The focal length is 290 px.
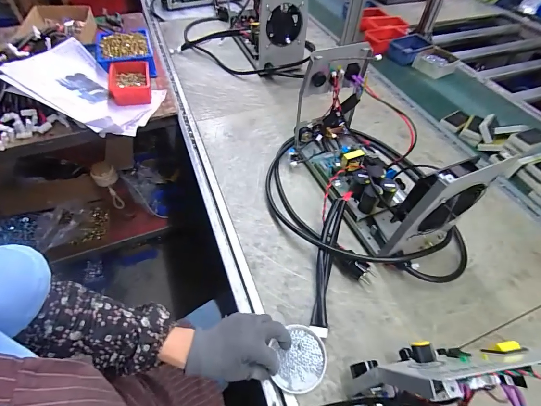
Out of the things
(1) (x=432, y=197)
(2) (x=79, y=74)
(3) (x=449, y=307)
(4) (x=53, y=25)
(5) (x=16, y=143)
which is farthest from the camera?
(4) (x=53, y=25)

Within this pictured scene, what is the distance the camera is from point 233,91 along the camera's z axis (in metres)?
0.878

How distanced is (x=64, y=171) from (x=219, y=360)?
1079 millimetres

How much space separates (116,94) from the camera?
2.457 ft

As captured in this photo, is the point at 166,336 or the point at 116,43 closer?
the point at 166,336

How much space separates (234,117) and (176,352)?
600 millimetres

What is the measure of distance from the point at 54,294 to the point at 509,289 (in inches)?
28.07

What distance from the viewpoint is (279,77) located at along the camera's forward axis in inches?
35.83

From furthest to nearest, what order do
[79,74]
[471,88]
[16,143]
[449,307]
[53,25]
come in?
[53,25]
[471,88]
[79,74]
[16,143]
[449,307]

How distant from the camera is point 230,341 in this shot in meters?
0.381

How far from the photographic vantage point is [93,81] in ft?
2.557

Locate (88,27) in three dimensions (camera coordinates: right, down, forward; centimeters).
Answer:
(-62.5, -60.6, 100.0)

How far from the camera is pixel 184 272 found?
3.526 ft

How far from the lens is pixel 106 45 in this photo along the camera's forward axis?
0.834 m

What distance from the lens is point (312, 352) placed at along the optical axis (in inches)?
17.18

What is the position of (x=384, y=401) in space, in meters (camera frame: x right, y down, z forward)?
(0.143, 0.248, 0.362)

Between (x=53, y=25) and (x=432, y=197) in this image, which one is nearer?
(x=432, y=197)

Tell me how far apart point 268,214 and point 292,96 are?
17.58 inches

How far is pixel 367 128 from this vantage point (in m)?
0.790

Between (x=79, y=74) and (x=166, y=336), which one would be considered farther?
(x=79, y=74)

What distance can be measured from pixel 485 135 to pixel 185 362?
2.696 feet

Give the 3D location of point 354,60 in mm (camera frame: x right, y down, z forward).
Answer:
(166, -281, 563)

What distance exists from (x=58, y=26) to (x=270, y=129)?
81.3 cm
